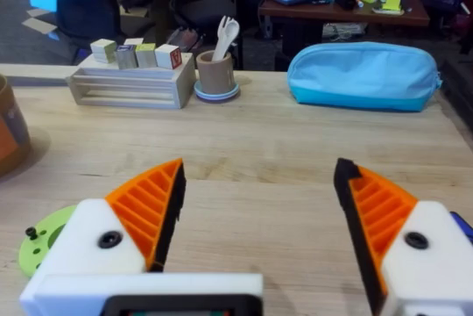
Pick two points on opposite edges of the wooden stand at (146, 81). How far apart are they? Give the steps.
Actual size ~ 20.4 cm
Edges: (67, 83), (194, 80)
Apparent size = sqrt((194 - 67)**2 + (83 - 80)**2) = 127 px
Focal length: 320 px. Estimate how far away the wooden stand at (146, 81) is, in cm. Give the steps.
Distance from the camera = focal length * actual size / apparent size = 320 * 20.4 / 127 = 51.4 cm
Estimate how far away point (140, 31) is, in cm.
204.9
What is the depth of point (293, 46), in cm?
147.8
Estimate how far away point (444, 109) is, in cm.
53.2
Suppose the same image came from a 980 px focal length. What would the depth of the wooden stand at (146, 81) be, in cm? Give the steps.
Distance from the camera = focal length * actual size / apparent size = 980 * 20.4 / 127 = 157.4 cm
